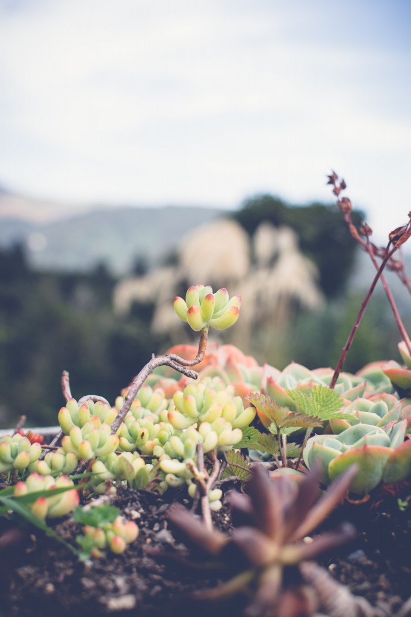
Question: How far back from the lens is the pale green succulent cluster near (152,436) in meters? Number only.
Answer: 0.39

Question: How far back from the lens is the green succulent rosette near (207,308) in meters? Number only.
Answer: 0.37

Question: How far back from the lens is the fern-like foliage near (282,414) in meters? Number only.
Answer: 0.36

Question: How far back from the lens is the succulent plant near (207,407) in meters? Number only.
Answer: 0.36

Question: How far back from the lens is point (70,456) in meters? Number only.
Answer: 0.36

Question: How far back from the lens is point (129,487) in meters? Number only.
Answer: 0.37

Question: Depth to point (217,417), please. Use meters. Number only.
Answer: 0.36

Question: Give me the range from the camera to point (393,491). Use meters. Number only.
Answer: 0.35

